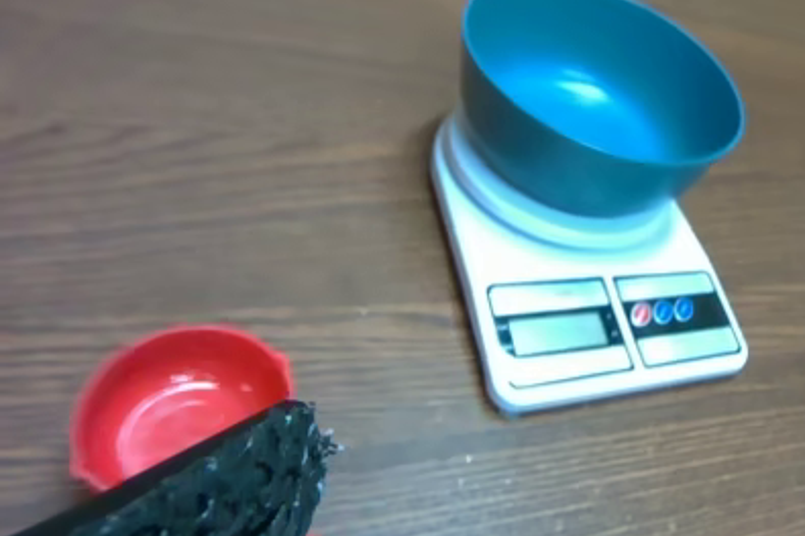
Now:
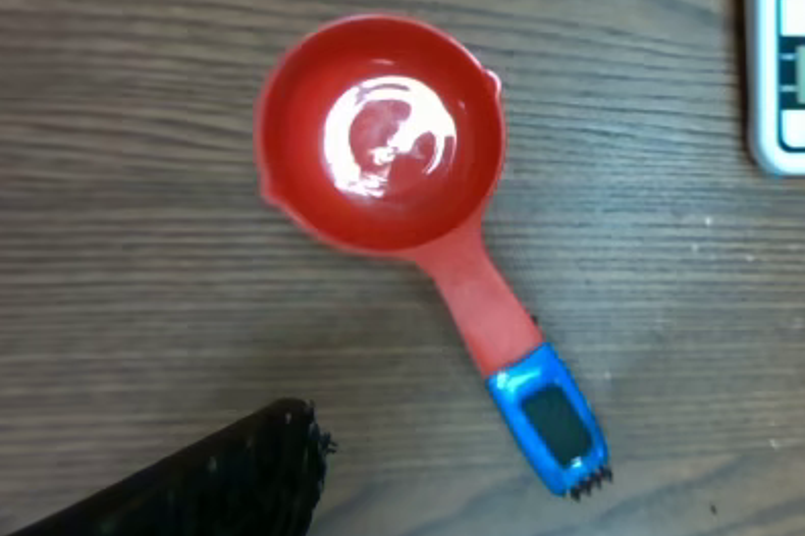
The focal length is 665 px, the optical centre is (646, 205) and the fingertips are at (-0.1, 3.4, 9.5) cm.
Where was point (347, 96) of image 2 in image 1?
[151, 398]
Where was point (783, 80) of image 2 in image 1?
[503, 343]
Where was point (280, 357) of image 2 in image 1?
out of view
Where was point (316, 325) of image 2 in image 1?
out of view
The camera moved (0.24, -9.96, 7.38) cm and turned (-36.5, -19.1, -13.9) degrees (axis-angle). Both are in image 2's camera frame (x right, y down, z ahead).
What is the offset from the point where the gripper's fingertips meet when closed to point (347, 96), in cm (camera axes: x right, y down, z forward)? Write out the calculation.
In image 1: (151, 398)
Lens distortion: small
Without the rotation = (151, 398) rotated by (36.5, 19.1, 13.9) degrees = (439, -128)
Shift in y = -128 - 96 = -224 px
Pixels from centre = -128 - 205 = -333 px
Depth = (focal length * move down - pixels from centre * move ahead) / shift = (665 * (-9.96) - (-333) * 7.38) / (-224) = (-6623.4 - (-2457.54)) / (-224) = -4165.86 / (-224) = 18.6 cm
Right of the camera = (x - centre x) * depth / focal length = (347 - 646) * 18.6 / 665 = -8.4 cm
Down from the camera = (y - centre y) * depth / focal length = (96 - 205) * 18.6 / 665 = -3.0 cm
Offset = (right, down, depth) - fingertips = (-8.4, -3.0, 18.6) - (-0.1, 3.4, 9.5) = (-8.3, -6.4, 9.1) cm
Would the fingertips close on that exact spot? no
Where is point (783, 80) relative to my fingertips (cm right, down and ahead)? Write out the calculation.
In image 1: (503, 343)
Lens distortion: small
Without the rotation = (503, 343) rotated by (36.5, 19.1, 13.9) degrees = (756, -114)
Shift in y = -114 - 80 = -194 px
Pixels from centre = -114 - 205 = -319 px
Depth = (focal length * move down - pixels from centre * move ahead) / shift = (665 * (-9.96) - (-319) * 7.38) / (-194) = (-6623.4 - (-2354.22)) / (-194) = -4269.18 / (-194) = 22.0 cm
Right of the camera = (x - centre x) * depth / focal length = (783 - 646) * 22.0 / 665 = 4.5 cm
Down from the camera = (y - centre y) * depth / focal length = (80 - 205) * 22.0 / 665 = -4.1 cm
Offset = (right, down, depth) - fingertips = (4.5, -4.1, 22.0) - (-0.1, 3.4, 9.5) = (4.6, -7.5, 12.5) cm
Would the fingertips close on that exact spot? no
